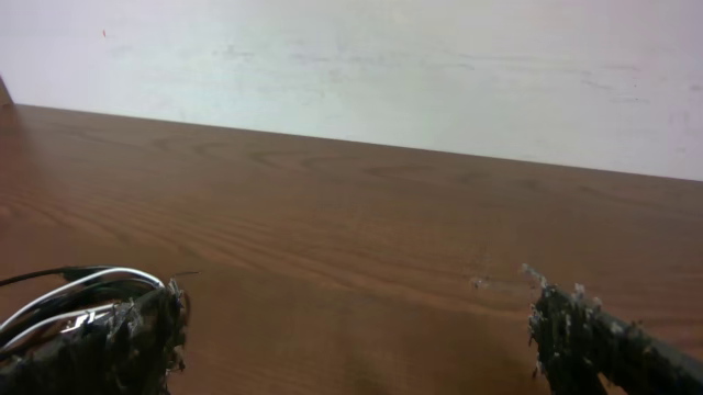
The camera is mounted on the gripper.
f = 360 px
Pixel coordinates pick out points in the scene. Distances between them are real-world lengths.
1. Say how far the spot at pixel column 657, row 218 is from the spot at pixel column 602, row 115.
~167 mm
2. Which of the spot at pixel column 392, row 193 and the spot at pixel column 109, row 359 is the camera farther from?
The spot at pixel column 392, row 193
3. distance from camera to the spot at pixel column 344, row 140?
~641 mm
